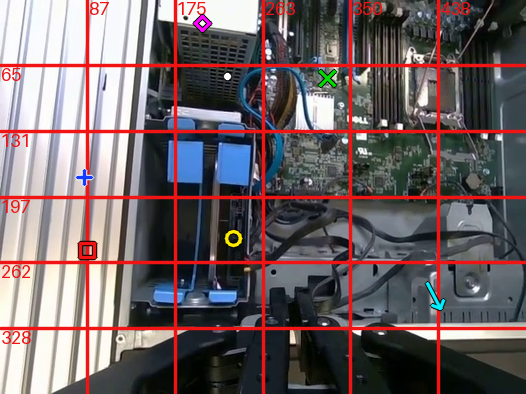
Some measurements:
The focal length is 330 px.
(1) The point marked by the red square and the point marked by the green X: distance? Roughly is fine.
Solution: 0.32 m
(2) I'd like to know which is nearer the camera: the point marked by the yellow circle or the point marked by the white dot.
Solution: the point marked by the yellow circle
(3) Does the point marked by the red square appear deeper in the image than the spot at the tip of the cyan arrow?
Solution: yes
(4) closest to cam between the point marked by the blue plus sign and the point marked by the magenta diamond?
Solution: the point marked by the magenta diamond
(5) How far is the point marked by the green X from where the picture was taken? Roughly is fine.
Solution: 0.37 m
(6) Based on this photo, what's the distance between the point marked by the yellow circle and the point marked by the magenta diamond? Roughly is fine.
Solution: 0.14 m
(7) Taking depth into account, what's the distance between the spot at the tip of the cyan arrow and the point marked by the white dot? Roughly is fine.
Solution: 0.27 m
